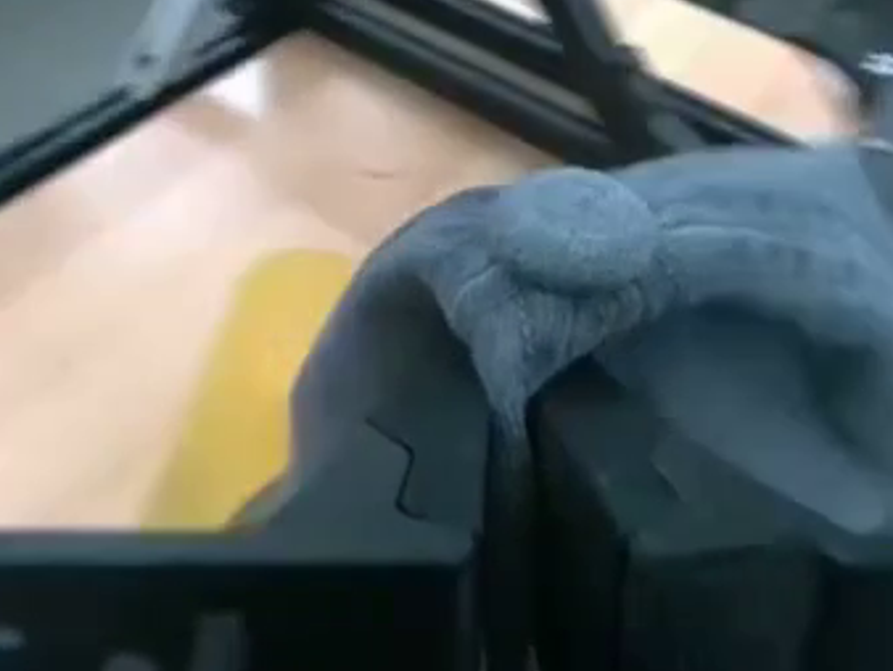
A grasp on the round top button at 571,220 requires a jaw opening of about 18 mm.
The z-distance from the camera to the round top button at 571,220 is 92 mm.
